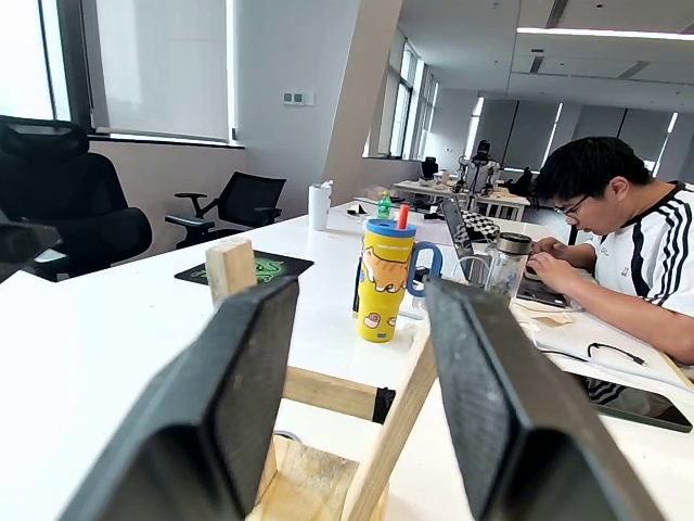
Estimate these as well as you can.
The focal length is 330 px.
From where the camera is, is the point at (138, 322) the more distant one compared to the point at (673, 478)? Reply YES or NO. YES
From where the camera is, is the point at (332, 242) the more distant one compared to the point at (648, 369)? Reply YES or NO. YES
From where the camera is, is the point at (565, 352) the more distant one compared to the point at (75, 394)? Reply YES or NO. YES
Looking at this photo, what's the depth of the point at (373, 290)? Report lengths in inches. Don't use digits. nineteen inches
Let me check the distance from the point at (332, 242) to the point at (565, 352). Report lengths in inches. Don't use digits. twenty-five inches
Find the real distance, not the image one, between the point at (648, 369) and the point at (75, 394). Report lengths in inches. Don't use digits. thirty-one inches
